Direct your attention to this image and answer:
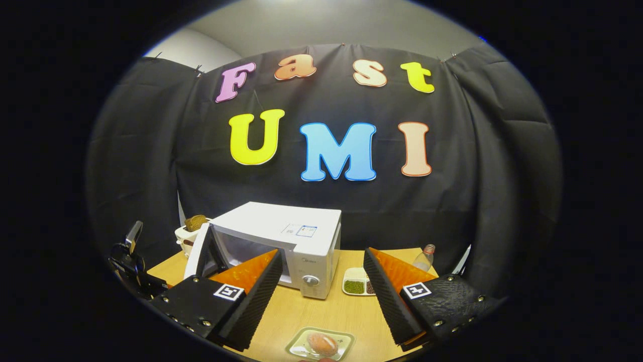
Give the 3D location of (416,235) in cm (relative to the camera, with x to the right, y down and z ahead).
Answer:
(45.4, 27.4, 64.0)

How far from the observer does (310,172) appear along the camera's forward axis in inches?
27.58

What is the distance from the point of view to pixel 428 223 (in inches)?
24.23

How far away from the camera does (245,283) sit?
3.06 inches

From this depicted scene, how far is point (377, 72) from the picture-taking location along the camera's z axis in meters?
0.568

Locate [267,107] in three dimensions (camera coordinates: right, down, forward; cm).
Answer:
(-26.4, -42.5, 66.5)

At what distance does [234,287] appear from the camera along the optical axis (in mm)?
65

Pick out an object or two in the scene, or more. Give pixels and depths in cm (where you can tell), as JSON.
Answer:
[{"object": "bread plate", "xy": [320, 345]}, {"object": "microwave", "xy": [297, 241], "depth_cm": 34.6}]

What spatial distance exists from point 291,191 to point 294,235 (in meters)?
0.377

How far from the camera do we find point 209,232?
0.400m

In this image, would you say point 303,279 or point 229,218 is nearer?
point 303,279

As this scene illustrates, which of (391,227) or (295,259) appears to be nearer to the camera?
(295,259)

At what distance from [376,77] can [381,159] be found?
0.467 meters

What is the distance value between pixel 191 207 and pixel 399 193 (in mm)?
1150

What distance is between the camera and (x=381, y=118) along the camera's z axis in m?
0.613

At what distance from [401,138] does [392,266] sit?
0.658 metres

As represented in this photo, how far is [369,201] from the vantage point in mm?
678

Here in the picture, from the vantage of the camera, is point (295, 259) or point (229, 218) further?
point (229, 218)
